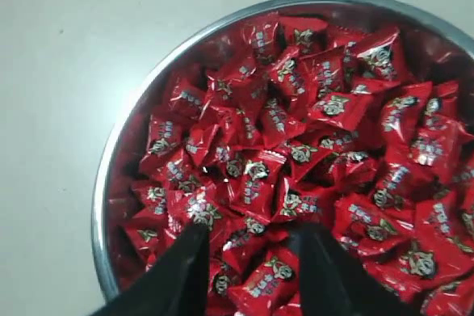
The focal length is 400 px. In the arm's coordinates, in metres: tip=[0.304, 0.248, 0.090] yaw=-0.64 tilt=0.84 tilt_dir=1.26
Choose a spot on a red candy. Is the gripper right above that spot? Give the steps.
Red candy: at (271, 284)
Spot straight below the gripper: (314, 281)
Error right in the image: about -0.021 m
Error up in the image: about -0.002 m
Image right, in the arm's axes = (cos(yaw), sin(yaw)) = (cos(-0.64), sin(-0.64)) = (0.802, -0.597)
Image up, in the arm's axes = (-sin(yaw), cos(yaw)) = (0.597, 0.802)
Move = error right * image right + error up * image up = -0.021 * (0.802, -0.597) + (-0.002) * (0.597, 0.802) = (-0.018, 0.011) m
Target = tip + move = (0.304, 0.248) + (-0.018, 0.011) = (0.286, 0.259) m
Length of the move = sqrt((-0.018)^2 + 0.011^2) = 0.021 m
Lined up (within 0.02 m)? 0.021 >= 0.02, so no
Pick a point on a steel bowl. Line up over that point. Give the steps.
Steel bowl: at (442, 52)
Spot straight below the gripper: (314, 281)
Error right in the image: about 0.077 m
Error up in the image: about 0.117 m
Image right, in the arm's axes = (cos(yaw), sin(yaw)) = (cos(-0.64), sin(-0.64)) = (0.802, -0.597)
Image up, in the arm's axes = (-sin(yaw), cos(yaw)) = (0.597, 0.802)
Move = error right * image right + error up * image up = 0.077 * (0.802, -0.597) + 0.117 * (0.597, 0.802) = (0.132, 0.048) m
Target = tip + move = (0.304, 0.248) + (0.132, 0.048) = (0.436, 0.296) m
Length of the move = sqrt(0.132^2 + 0.048^2) = 0.140 m
Lined up before moving (within 0.02 m)? 0.140 >= 0.02, so no
